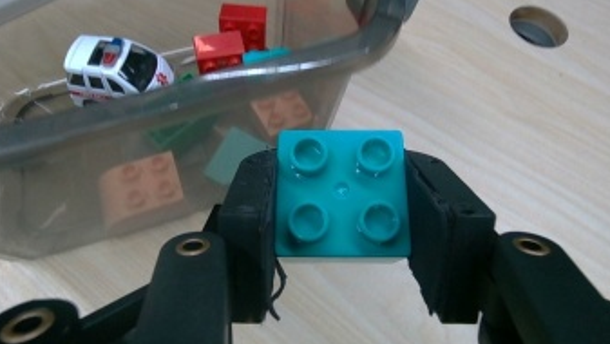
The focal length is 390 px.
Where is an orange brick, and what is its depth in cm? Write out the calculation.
Position in the image: (138, 187)
Endpoints: (101, 204), (180, 182)
Size in pixels = √((180 - 101)² + (204 - 182)²) = 82 px
Real size ≈ 3.6 cm
Depth = focal length × real size / size in pixels = 390 × 3.6 / 82 = 17.1 cm
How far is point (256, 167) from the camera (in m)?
0.092
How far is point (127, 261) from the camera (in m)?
0.223
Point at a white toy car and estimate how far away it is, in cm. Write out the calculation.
Position in the image: (114, 69)
Endpoints: (68, 73), (154, 54)
Size in pixels = √((154 - 68)² + (73 - 54)²) = 88 px
Real size ≈ 5.1 cm
Depth = focal length × real size / size in pixels = 390 × 5.1 / 88 = 22.6 cm
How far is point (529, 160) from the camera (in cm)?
26.9
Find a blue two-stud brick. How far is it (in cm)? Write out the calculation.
Position in the image: (341, 191)
Endpoints: (343, 131), (343, 256)
Size in pixels = 256 - 131 = 125 px
Real size ≈ 3.1 cm
Depth = focal length × real size / size in pixels = 390 × 3.1 / 125 = 9.7 cm
